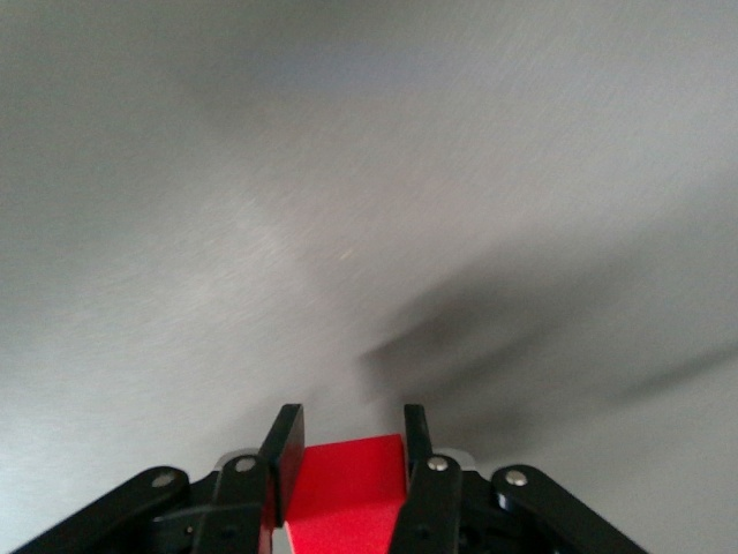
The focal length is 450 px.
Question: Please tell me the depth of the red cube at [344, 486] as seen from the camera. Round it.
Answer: The red cube at [344, 486] sits about 13 cm away.

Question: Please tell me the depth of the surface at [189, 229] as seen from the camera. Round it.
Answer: The surface at [189, 229] sits about 18 cm away.

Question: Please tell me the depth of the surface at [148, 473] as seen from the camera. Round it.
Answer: The surface at [148, 473] sits about 11 cm away.

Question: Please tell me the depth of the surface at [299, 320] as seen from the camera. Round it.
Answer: The surface at [299, 320] sits about 18 cm away.

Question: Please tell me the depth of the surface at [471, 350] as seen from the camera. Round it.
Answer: The surface at [471, 350] sits about 16 cm away.

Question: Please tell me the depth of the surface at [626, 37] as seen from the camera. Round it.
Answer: The surface at [626, 37] sits about 13 cm away.

